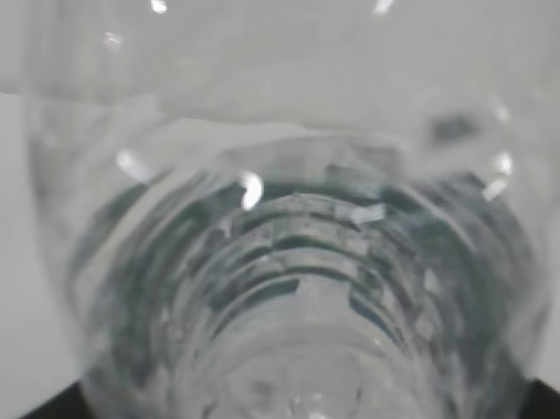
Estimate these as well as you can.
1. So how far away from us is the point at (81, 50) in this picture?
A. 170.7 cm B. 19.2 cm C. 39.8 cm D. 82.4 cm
C
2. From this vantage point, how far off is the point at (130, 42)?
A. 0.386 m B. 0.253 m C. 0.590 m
A
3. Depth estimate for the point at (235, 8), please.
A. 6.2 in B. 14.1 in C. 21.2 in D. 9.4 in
B
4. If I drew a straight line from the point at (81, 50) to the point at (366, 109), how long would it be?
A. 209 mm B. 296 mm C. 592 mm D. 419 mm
A
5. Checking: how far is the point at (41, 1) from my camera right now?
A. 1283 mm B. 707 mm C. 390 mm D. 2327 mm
C
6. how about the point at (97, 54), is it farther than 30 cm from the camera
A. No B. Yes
B
